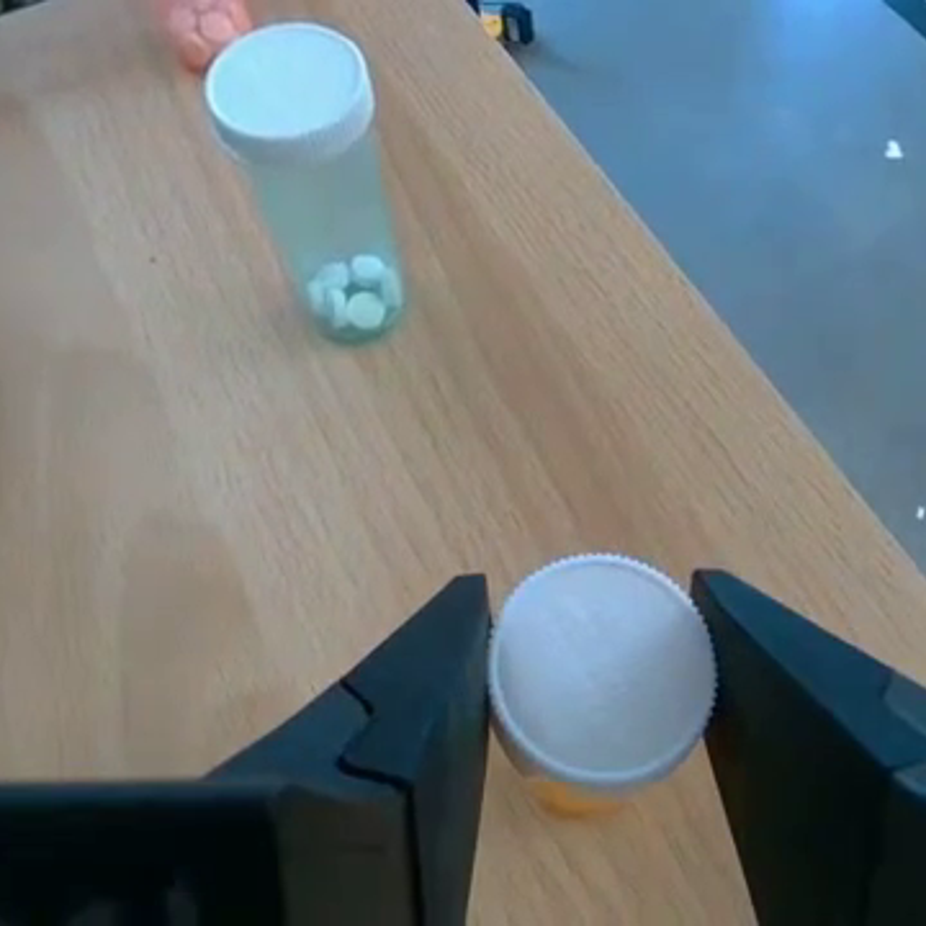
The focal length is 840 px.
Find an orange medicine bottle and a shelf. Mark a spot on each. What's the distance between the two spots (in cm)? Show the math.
Orange medicine bottle: pixel (580, 693), depth ≈ 9.1 cm
Shelf: pixel (19, 441), depth ≈ 17.5 cm
Difference in the image plane ≈ 11.7 cm
Depth difference = 17.5 - 9.1 = 8.4 cm
Straight-line distance = √(difference in the image plane² + depth difference²) = √(11.7² + 8.4²) = 14.4 cm
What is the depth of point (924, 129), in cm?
155.2
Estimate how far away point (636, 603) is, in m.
0.096
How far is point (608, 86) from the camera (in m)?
1.612
